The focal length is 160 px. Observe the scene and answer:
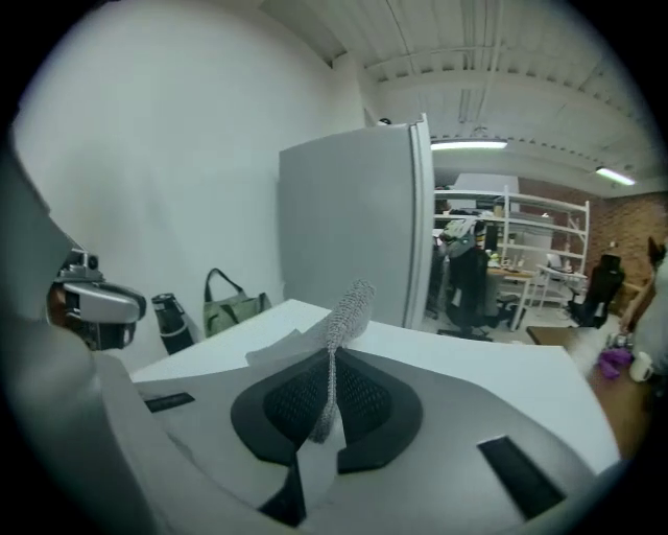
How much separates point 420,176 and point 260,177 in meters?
0.708

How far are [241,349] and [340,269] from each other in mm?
496

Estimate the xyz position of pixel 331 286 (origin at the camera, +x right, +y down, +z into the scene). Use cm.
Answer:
(0.0, 9.3, 66.9)

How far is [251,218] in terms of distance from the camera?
0.689m

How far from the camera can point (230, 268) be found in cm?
62.6

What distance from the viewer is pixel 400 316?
1.895 ft

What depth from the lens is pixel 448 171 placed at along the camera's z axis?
9.703 feet

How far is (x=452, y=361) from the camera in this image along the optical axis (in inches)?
5.53

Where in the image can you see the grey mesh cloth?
(350,304)

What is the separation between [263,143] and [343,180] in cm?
51.5

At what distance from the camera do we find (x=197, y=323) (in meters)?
0.503

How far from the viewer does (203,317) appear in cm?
52.3

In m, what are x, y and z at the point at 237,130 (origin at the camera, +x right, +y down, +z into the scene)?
(-0.436, -0.626, 0.535)

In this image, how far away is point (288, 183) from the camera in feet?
2.118

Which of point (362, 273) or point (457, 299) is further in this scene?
point (457, 299)

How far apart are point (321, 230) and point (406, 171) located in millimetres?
383

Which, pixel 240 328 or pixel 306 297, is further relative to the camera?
pixel 306 297

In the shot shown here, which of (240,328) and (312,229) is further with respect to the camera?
(312,229)
